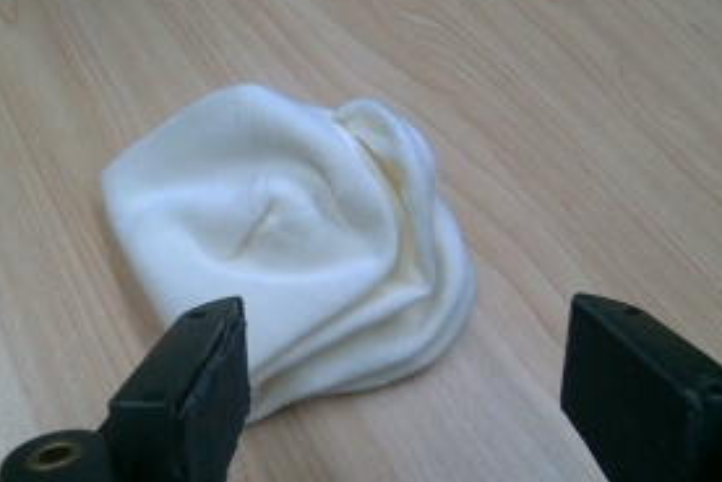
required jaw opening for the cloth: 86 millimetres
